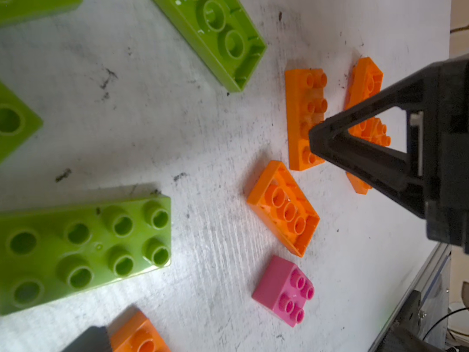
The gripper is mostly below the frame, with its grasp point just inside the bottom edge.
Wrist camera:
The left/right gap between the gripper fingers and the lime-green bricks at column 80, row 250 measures 63 mm to the left.
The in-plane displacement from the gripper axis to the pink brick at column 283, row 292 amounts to 23 mm to the right and 57 mm down.
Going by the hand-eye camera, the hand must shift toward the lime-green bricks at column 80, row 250 up.
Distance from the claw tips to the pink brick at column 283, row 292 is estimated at 95 mm.
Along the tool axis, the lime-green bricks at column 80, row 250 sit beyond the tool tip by 24 mm.
